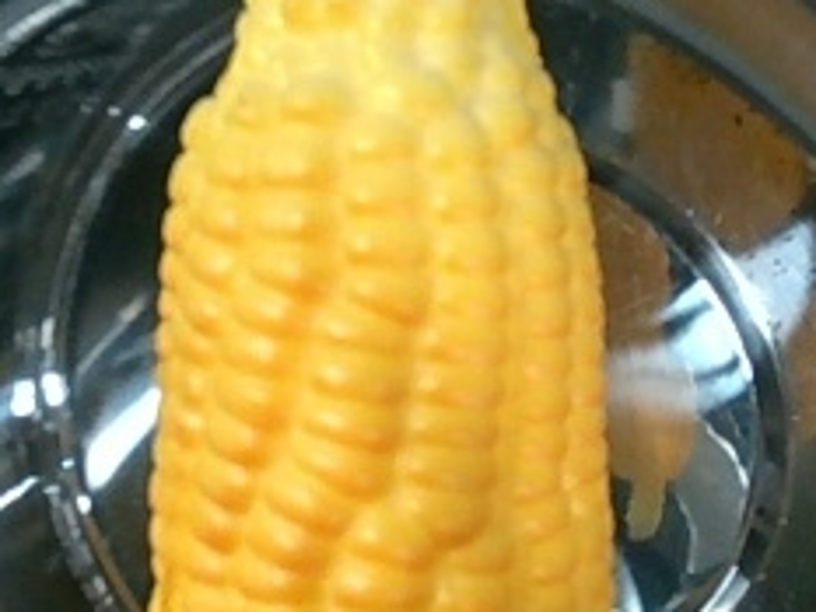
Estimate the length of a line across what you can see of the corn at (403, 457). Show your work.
Real size ~ 4.1 cm
Opposite edges: (156, 453), (604, 461)
Size in the image = sqrt((604 - 156)**2 + (461 - 453)**2) = 448 px
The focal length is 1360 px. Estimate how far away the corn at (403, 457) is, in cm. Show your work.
Depth = focal length * real size / size in the image = 1360 * 4.1 / 448 = 12.4 cm
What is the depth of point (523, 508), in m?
0.12
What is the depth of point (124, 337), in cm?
24.6
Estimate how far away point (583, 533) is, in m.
0.12
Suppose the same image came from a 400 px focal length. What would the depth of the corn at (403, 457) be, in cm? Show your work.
Depth = focal length * real size / size in the image = 400 * 4.1 / 448 = 3.7 cm
